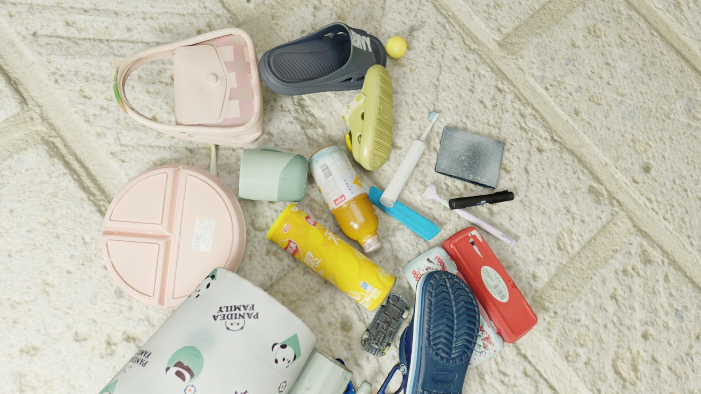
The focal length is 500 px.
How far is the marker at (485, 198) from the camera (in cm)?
89.5
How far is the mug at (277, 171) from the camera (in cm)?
84.1
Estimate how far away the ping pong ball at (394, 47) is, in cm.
95.4
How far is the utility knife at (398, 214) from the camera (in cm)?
88.1
